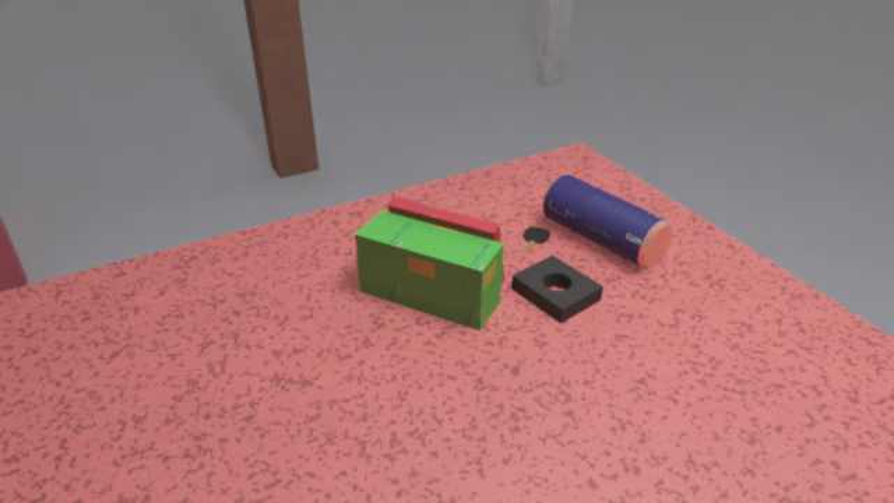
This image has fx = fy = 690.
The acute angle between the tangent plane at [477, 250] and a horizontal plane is 0 deg.
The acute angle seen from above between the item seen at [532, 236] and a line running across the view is 65 deg.
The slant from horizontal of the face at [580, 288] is 1 deg.
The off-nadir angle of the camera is 55 deg.
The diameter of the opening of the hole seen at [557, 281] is 27 mm.
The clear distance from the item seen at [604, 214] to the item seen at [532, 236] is 13 mm.
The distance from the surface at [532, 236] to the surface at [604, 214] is 82 mm.
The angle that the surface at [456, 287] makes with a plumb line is 0 deg.
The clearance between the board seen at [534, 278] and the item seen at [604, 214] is 53 mm.
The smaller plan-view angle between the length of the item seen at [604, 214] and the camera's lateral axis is 49 deg.
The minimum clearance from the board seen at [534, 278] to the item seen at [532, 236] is 35 mm.
